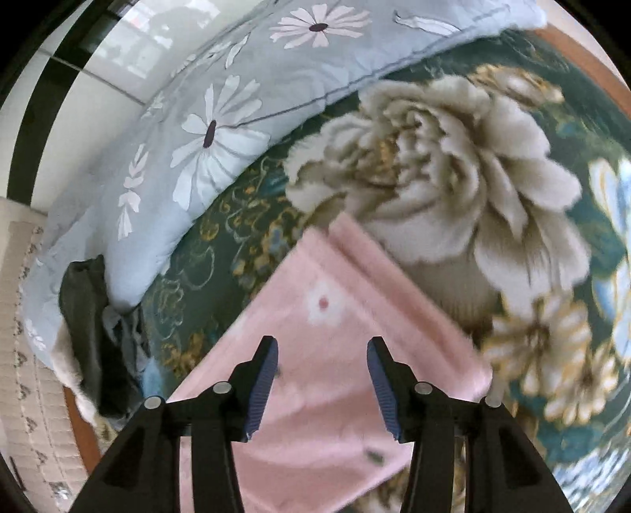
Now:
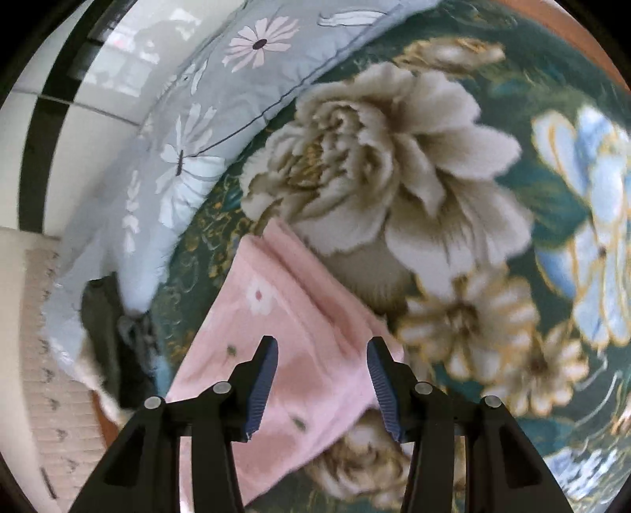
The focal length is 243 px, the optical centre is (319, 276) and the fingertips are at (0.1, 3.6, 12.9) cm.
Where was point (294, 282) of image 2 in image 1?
[375, 291]
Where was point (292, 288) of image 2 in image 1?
[375, 298]
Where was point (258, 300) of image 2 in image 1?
[322, 308]
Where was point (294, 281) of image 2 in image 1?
[376, 290]
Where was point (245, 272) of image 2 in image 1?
[307, 273]
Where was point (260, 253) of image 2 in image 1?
[331, 251]
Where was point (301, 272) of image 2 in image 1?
[383, 280]
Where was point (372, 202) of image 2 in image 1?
[460, 214]
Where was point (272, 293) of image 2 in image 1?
[346, 301]
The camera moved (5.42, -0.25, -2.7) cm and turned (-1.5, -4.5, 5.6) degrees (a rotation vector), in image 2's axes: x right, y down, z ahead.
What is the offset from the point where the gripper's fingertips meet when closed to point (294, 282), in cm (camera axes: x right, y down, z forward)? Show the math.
In image 1: (375, 291)
Lens distortion: small
With the camera's turn undone = (375, 291) rotated by (1.5, 4.5, -5.6) degrees = (396, 278)
Disparity in x = 396 − 294 = 102 px
Pixels from centre = 396 − 319 = 77 px
Depth = (focal length × move right − pixels from centre × move ahead) ÷ disparity = (243 × 5.42 − 77 × (-2.7)) ÷ 102 = (1317.06 − (-207.9)) ÷ 102 = 1524.96 ÷ 102 = 15.0 cm
Right of the camera = (x − centre x) × depth ÷ focal length = (294 − 319) × 15.0 ÷ 243 = -1.5 cm
Down from the camera = (y − centre y) × depth ÷ focal length = (282 − 276) × 15.0 ÷ 243 = 0.4 cm
From the fingertips = (right, down, depth) − fingertips = (-1.5, 0.4, 15.0) − (0.1, 3.6, 12.9) = (-1.6, -3.2, 2.1) cm
Would closing now pinch that exact spot? no
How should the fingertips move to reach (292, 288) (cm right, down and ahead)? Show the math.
In image 1: (375, 298)
Lens distortion: small
With the camera's turn undone = (375, 298) rotated by (1.5, 4.5, -5.6) degrees = (397, 285)
Disparity in x = 397 − 292 = 105 px
Pixels from centre = 397 − 319 = 78 px
Depth = (focal length × move right − pixels from centre × move ahead) ÷ disparity = (243 × 5.42 − 78 × (-2.7)) ÷ 105 = (1317.06 − (-210.6)) ÷ 105 = 1527.66 ÷ 105 = 14.5 cm
Right of the camera = (x − centre x) × depth ÷ focal length = (292 − 319) × 14.5 ÷ 243 = -1.6 cm
Down from the camera = (y − centre y) × depth ÷ focal length = (288 − 276) × 14.5 ÷ 243 = 0.7 cm
From the fingertips = (right, down, depth) − fingertips = (-1.6, 0.7, 14.5) − (0.1, 3.6, 12.9) = (-1.7, -2.9, 1.6) cm
Would closing now pinch that exact spot? no
